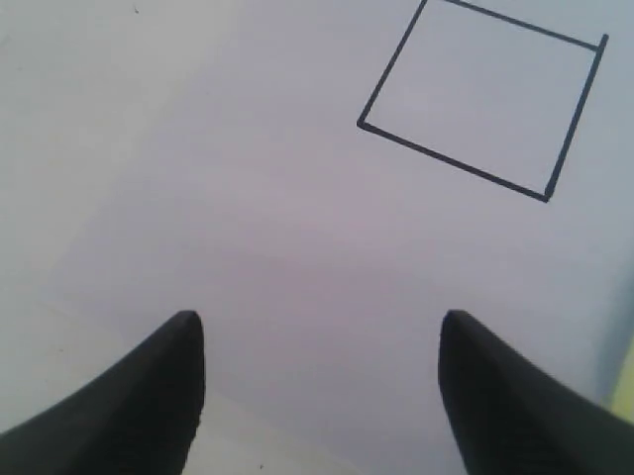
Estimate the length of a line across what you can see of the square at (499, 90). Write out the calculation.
True span ≈ 9.7 cm
Endpoints: (394, 53), (578, 119)
Span in pixels = √((578 − 394)² + (119 − 53)²) = 195 px
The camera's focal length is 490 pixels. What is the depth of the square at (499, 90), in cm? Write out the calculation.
Depth = focal length × true span / span in pixels = 490 × 9.7 / 195 = 24.4 cm
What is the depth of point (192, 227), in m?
0.23
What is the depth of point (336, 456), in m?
0.18
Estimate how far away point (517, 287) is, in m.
0.21
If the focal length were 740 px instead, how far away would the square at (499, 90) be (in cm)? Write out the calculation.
Depth = focal length × true span / span in pixels = 740 × 9.7 / 195 = 36.8 cm
